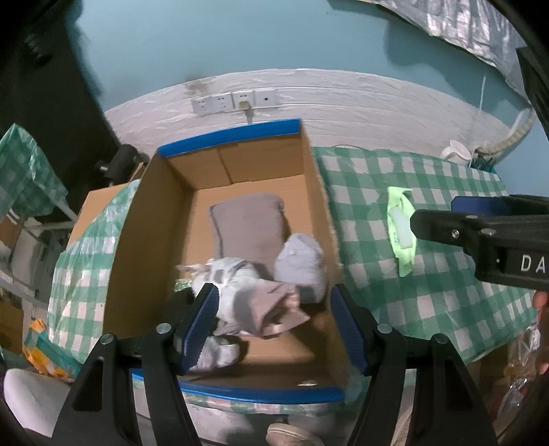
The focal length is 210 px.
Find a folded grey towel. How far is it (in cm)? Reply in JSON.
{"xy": [247, 223], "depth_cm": 26.7}
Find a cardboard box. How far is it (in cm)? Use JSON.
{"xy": [154, 219], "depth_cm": 26.9}
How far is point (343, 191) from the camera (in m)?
0.32
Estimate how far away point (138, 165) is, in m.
0.87
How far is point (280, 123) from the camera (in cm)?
25.5
